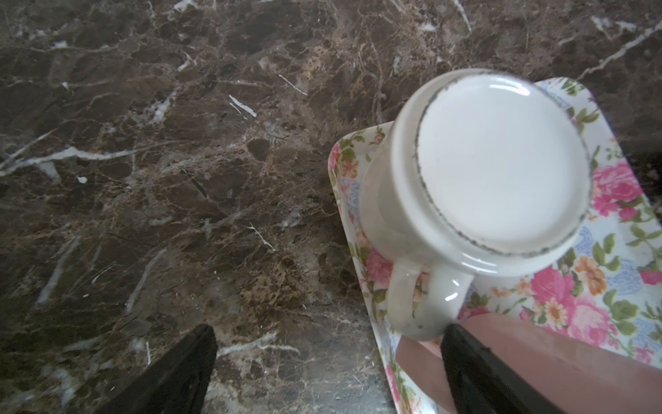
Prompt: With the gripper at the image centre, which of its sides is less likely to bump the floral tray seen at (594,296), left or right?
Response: left

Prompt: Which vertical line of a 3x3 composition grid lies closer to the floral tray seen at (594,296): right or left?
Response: right

